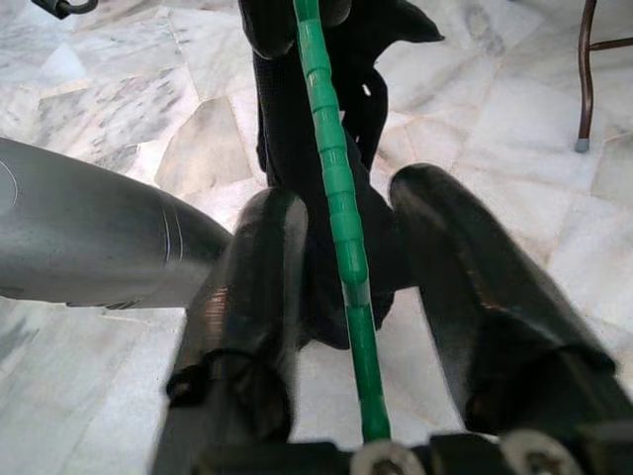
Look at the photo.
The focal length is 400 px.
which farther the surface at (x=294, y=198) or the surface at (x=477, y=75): the surface at (x=477, y=75)
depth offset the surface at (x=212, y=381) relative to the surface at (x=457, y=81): -98.2cm
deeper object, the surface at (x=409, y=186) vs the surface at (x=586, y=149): the surface at (x=586, y=149)
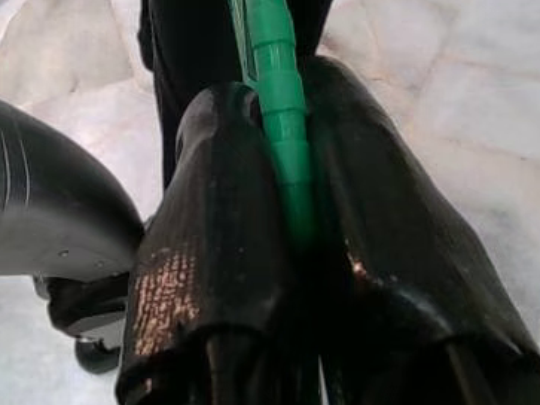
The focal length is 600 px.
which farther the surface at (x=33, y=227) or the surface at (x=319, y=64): the surface at (x=33, y=227)
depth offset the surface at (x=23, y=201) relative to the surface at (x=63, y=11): -74.2cm
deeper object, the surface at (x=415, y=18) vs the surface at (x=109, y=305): the surface at (x=415, y=18)
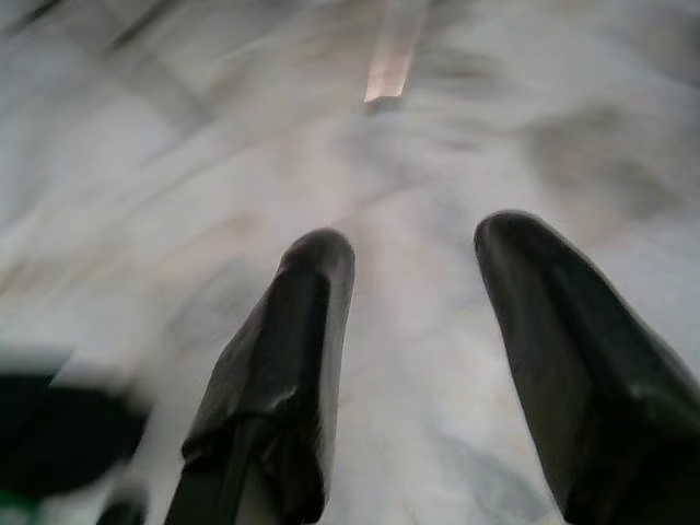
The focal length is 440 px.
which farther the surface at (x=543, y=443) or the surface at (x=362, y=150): the surface at (x=362, y=150)
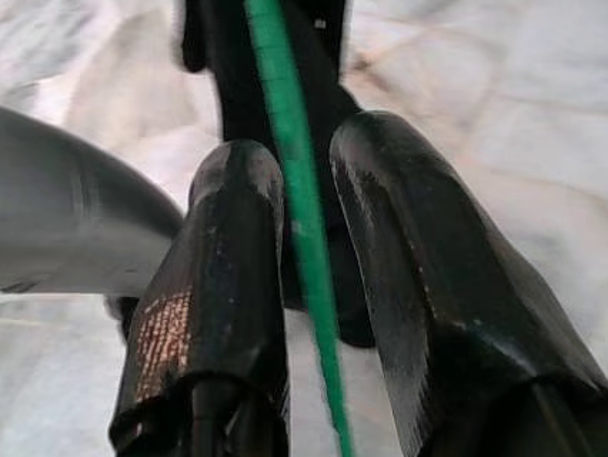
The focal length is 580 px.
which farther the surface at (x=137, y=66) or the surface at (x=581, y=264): the surface at (x=137, y=66)
